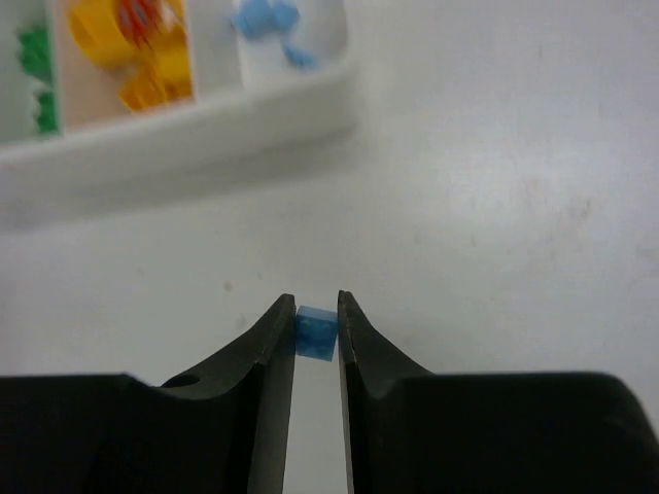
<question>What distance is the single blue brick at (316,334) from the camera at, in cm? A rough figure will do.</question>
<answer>14 cm</answer>
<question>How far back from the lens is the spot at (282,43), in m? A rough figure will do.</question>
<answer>0.27 m</answer>
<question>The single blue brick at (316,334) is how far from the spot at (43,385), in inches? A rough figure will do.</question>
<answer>4 in</answer>
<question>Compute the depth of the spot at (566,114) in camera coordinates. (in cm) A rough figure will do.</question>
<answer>23 cm</answer>
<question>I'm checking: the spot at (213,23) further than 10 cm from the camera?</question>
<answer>yep</answer>
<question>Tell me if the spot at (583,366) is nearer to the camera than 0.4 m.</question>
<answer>yep</answer>
